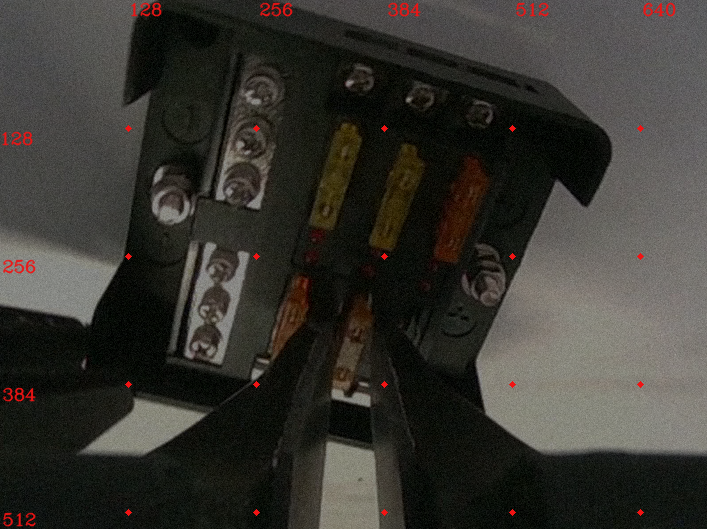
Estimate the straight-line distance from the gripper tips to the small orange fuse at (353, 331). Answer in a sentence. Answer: Distance from the claw tips to the small orange fuse at (353, 331) is estimated at 0.8 centimeters.
